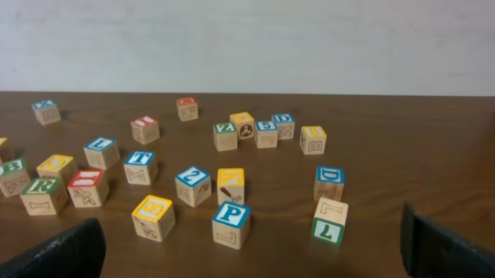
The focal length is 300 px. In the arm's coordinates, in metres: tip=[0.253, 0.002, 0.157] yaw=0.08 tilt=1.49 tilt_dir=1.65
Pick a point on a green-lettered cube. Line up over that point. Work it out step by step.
Green-lettered cube: at (329, 221)
Going straight down, the gripper lands: below the image
Offset right in the image ~ 0.077 m
Offset up in the image ~ 0.148 m
Image right, in the arm's axes = (cos(yaw), sin(yaw)) = (cos(0.08), sin(0.08)) = (0.997, 0.080)
Image up, in the arm's axes = (-sin(yaw), cos(yaw)) = (-0.080, 0.997)
Move = offset right * image right + offset up * image up = 0.077 * (0.997, 0.080) + 0.148 * (-0.080, 0.997) = (0.065, 0.154) m
Target = tip + move = (0.253, 0.002) + (0.065, 0.154) = (0.318, 0.156) m
Length of the move = sqrt(0.065**2 + 0.154**2) = 0.167 m
Lined up already (within 0.02 m)? 0.167 >= 0.02, so no
